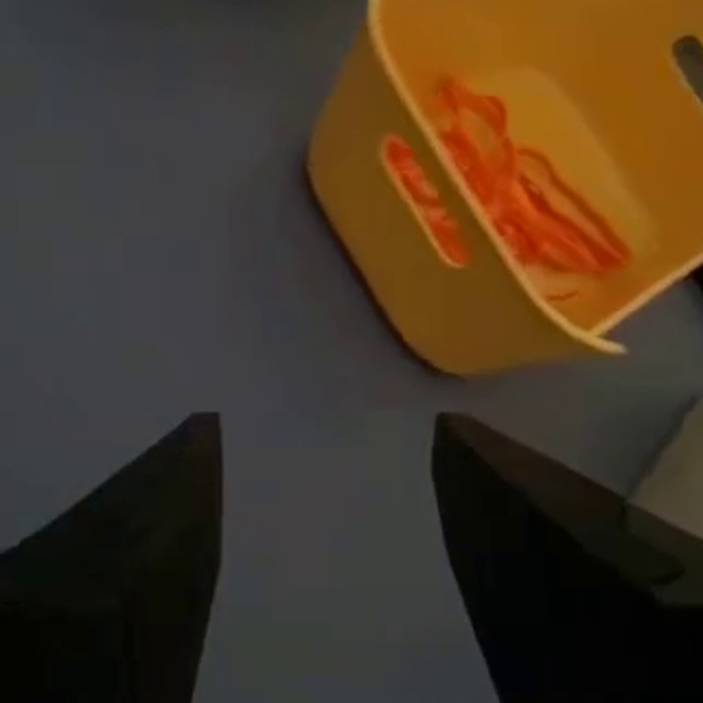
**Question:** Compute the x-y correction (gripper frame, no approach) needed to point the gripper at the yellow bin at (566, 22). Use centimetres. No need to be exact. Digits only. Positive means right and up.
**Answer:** (13, 7)

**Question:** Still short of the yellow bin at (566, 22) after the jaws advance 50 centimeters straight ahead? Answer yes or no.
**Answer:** no

